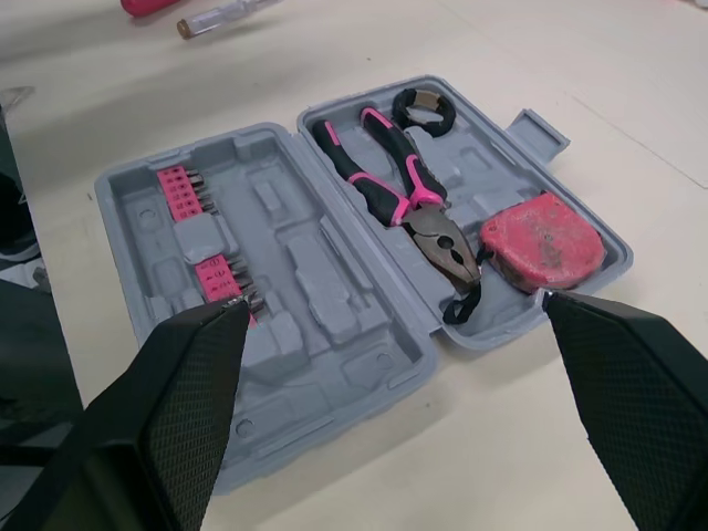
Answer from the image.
**Question:** how far is the spot at pixel (191, 372) from the spot at pixel (267, 235) in real life
In centimeters, please. A rough figure will do. Just the number.
**Answer:** 18

**Question:** Compute the depth of the spot at pixel (315, 337) in camera coordinates. In centimeters, please. A rough figure will do. Just the number.
**Answer:** 21

**Question:** I need to know which of the spot at pixel (230, 488) and the spot at pixel (689, 408) is farther from the camera.
**Answer:** spot at pixel (230, 488)

**Question:** how far apart the spot at pixel (305, 505) and the spot at pixel (230, 488)
In centimeters, please. A rough figure will do. Just the number.
**Answer:** 3

**Question:** What's the camera's distance to the spot at pixel (267, 235)? In centimeters, please. A rough figure will do. Just the number.
**Answer:** 25

**Question:** How far is the spot at pixel (623, 262) to the spot at pixel (689, 408)? In centimeters, please. A rough figure will do. Just the number.
**Answer:** 20

